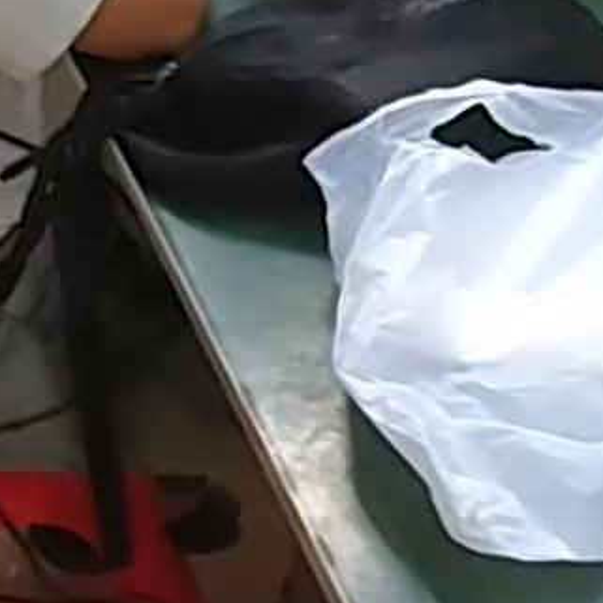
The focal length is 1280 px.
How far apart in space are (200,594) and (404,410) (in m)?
0.931

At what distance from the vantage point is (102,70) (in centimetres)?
80.6

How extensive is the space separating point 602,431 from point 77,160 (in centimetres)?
42.4

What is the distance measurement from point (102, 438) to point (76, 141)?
0.769 feet

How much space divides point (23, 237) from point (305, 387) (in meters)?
0.326

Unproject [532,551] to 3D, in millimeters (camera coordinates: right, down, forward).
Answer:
(80, 86, 444)

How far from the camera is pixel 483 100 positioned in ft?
1.899

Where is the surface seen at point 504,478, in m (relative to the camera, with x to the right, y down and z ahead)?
(0.075, 0.065, 0.473)

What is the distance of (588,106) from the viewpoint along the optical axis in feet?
2.024

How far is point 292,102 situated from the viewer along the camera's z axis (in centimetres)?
66.0

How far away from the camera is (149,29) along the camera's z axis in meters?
0.769

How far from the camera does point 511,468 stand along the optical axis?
1.552 ft

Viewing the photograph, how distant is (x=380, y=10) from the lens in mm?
677

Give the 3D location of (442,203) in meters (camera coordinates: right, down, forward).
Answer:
(0.061, -0.042, 0.546)

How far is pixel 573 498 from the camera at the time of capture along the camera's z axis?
0.447 metres

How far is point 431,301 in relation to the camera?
20.68 inches

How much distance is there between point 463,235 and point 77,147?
32.0cm

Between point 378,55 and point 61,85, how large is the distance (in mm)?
339
